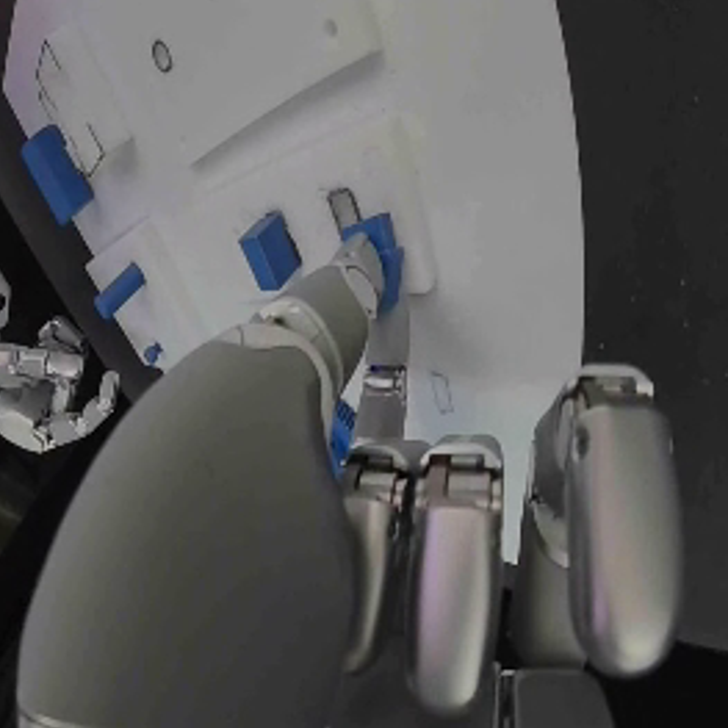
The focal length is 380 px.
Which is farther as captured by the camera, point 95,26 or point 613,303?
point 95,26

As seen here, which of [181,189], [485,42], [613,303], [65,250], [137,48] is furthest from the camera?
[65,250]

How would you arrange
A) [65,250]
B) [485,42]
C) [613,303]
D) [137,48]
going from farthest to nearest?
[65,250] > [137,48] > [613,303] > [485,42]

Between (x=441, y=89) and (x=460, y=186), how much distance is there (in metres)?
0.026

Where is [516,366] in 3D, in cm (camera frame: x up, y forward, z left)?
(0.0, 14.7, -6.2)

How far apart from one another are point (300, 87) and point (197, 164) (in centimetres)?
8.2

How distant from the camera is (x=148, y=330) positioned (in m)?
0.289

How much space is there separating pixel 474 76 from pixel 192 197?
0.154 meters

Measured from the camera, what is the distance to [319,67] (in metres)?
0.106

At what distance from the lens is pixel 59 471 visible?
3.270 feet

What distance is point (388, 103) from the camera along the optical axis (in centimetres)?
11.2

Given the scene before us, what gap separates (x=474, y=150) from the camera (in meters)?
0.109

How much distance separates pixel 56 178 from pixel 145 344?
0.487 feet

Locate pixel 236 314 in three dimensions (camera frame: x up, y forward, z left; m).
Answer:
(0.026, 0.223, 0.079)

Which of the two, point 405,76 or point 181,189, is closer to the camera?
point 405,76

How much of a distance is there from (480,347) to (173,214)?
7.18 inches

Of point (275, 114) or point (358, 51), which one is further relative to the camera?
point (275, 114)

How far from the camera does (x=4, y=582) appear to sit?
2.559 feet

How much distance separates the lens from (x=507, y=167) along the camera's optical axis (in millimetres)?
107

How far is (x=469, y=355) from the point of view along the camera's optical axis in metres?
0.155

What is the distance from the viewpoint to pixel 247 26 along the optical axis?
0.347ft

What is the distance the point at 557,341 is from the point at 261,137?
0.132 m

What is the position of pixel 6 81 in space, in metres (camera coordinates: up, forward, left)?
(0.218, 0.197, 0.304)
